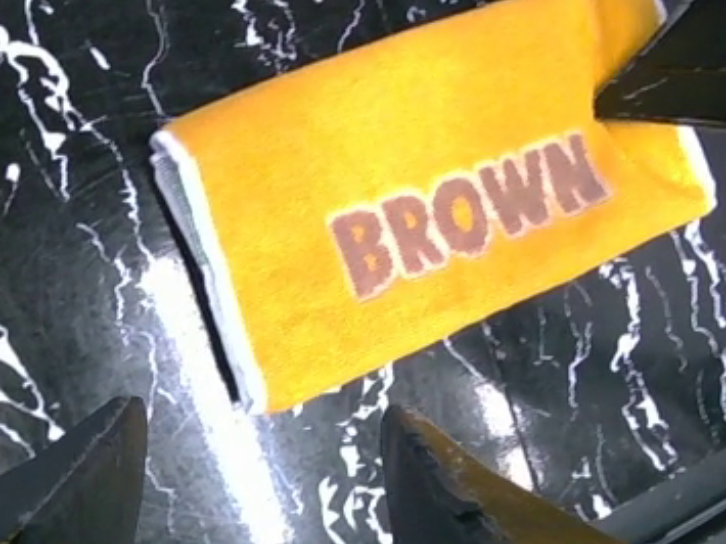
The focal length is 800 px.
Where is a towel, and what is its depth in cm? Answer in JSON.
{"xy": [381, 197], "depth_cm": 34.5}
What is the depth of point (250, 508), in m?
0.354
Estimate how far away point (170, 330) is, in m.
0.341
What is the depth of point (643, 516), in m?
0.419
